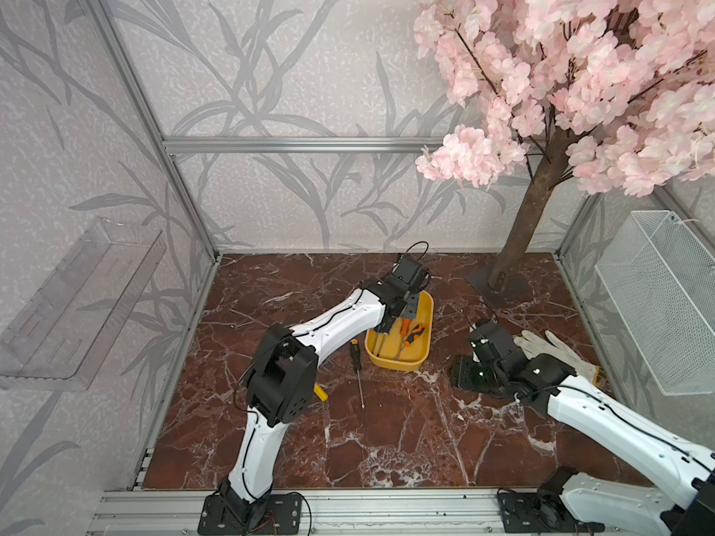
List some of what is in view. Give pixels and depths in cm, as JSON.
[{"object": "aluminium front rail", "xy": [326, 513], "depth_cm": 76.2}, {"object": "white cotton work glove", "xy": [530, 345], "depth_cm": 99.8}, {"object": "artificial cherry blossom tree", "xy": [640, 89], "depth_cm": 56.5}, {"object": "dark metal tree base plate", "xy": [520, 291], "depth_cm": 112.6}]
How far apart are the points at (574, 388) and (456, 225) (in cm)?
75.5
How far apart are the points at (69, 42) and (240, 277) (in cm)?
66.1
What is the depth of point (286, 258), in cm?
122.0
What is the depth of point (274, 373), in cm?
55.9
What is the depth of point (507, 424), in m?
0.868
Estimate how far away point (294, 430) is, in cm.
86.4
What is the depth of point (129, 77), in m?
0.817
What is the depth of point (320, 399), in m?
0.902
